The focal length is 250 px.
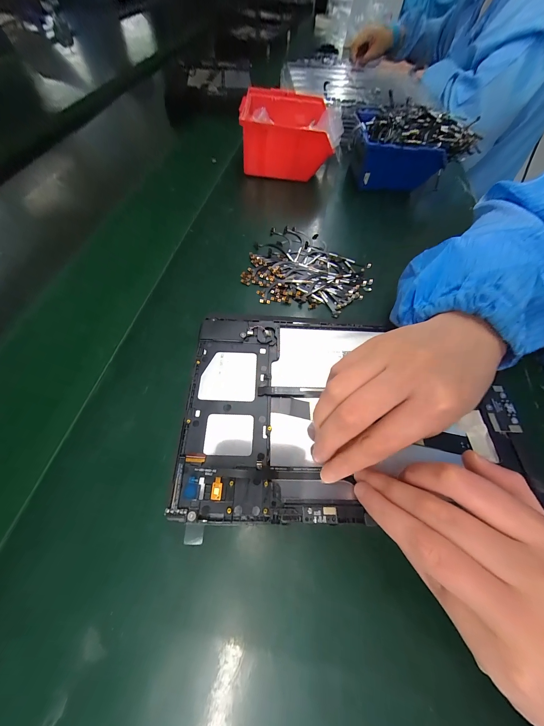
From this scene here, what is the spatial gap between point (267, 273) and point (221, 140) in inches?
16.39

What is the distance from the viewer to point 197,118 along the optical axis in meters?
0.486

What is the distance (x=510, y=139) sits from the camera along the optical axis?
504 mm

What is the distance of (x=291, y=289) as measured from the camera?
0.279 m

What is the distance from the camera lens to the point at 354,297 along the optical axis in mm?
275

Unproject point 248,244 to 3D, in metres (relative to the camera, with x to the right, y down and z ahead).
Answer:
(-0.028, -0.145, 0.310)

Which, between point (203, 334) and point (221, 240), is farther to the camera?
point (221, 240)

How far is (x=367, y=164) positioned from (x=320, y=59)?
0.471 meters

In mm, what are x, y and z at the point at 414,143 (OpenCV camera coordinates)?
(183, -283, 326)

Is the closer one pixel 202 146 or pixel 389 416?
pixel 389 416

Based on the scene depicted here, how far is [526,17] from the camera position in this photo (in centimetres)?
35.5

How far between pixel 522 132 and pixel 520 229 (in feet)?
1.767

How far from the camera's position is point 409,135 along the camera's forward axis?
32.7 centimetres

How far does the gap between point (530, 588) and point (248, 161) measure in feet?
1.560

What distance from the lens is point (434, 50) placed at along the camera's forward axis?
562 mm

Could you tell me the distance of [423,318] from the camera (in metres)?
0.187

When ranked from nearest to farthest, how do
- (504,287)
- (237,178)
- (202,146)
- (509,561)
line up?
(509,561)
(504,287)
(237,178)
(202,146)

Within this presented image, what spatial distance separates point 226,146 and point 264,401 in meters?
0.571

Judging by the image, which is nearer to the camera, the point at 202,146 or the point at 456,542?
the point at 456,542

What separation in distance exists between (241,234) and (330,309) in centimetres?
15.6

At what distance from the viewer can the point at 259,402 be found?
18.9cm

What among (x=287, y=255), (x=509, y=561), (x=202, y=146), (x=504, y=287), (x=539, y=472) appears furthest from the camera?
(x=202, y=146)

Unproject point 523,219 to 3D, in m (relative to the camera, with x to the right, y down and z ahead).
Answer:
(0.211, -0.121, 0.213)
